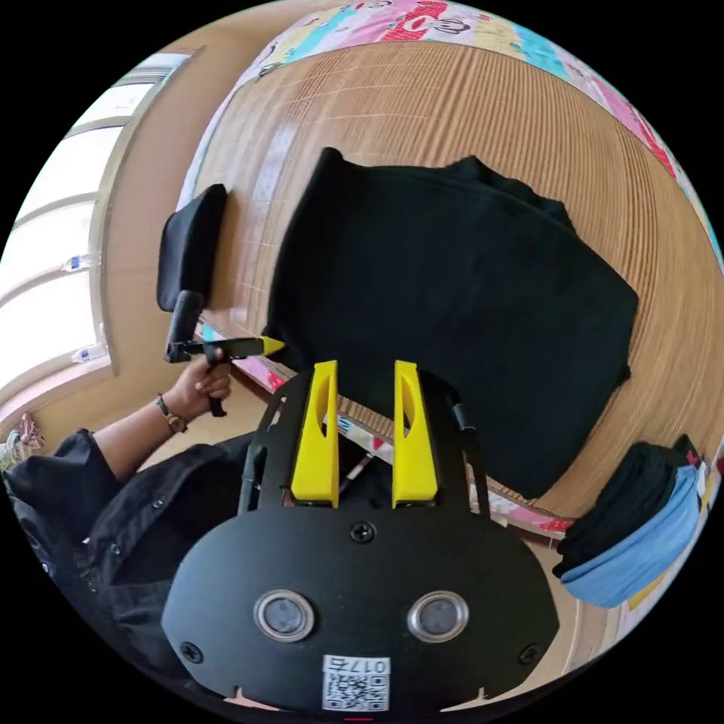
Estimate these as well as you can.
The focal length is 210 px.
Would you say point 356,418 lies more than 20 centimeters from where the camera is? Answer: Yes.
